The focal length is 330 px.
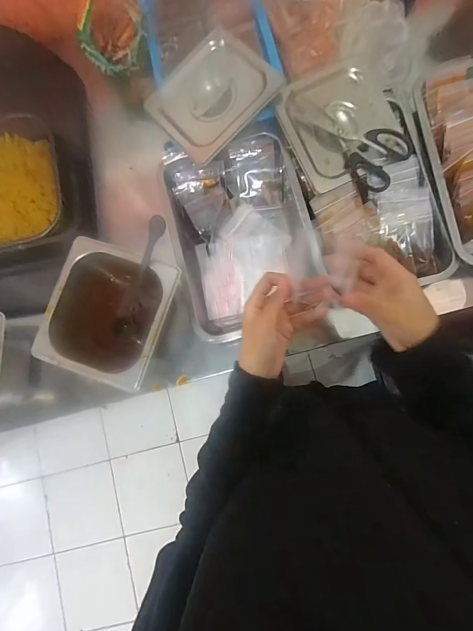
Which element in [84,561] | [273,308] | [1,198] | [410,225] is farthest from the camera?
[84,561]

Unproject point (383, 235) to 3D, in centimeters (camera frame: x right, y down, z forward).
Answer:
(21.3, -11.5, 47.1)

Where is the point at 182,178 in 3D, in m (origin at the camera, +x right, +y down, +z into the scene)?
(-0.087, -0.220, 0.523)

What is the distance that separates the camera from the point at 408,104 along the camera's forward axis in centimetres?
49.4

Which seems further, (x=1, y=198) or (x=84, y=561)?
(x=84, y=561)

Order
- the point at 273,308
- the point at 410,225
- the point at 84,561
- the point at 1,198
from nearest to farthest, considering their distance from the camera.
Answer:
the point at 273,308
the point at 410,225
the point at 1,198
the point at 84,561

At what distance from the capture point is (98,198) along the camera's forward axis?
0.571 m

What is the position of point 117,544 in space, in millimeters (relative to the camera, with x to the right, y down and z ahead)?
(-492, 945, 1344)

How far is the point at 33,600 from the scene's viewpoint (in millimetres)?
1311

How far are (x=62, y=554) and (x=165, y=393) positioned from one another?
741 millimetres

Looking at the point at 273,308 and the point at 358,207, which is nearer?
the point at 273,308

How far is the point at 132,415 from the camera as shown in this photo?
1322mm

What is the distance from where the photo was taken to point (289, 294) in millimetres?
332

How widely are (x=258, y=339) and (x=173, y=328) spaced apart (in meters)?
0.257

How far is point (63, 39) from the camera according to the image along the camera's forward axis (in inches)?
22.57

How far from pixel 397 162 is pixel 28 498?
1740 mm

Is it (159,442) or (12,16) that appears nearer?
(12,16)

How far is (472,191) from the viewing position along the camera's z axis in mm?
449

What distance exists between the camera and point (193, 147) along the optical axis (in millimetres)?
496

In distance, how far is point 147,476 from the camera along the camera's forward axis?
1322 mm

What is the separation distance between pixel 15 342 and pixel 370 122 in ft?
2.223

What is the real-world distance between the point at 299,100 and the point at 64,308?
1.520 feet

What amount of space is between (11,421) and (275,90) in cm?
66.1
